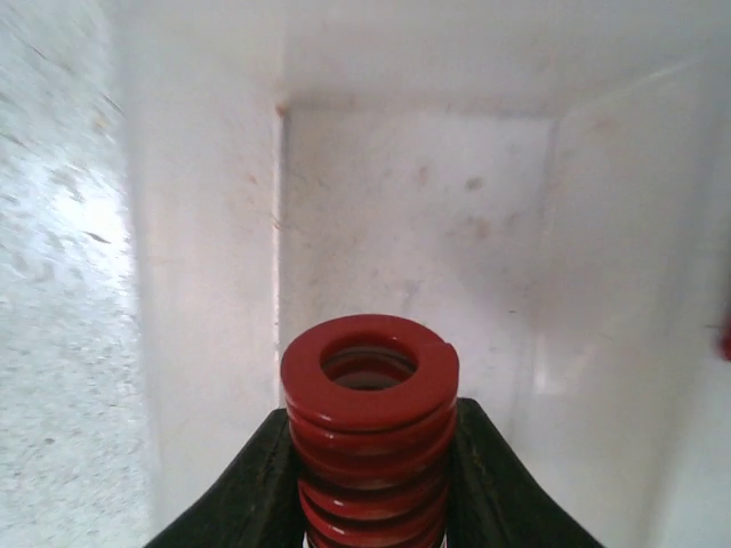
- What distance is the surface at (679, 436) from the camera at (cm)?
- The camera is 16.0 centimetres from the surface at (679, 436).
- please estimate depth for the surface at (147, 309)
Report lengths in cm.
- Maybe 16.5 centimetres.
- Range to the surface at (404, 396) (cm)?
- About 7.5 centimetres from the camera.
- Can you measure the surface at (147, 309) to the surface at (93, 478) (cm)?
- Just about 8.4 centimetres.
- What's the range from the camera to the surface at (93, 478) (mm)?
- I'd estimate 186 millimetres.
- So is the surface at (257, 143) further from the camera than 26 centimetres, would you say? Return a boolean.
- False
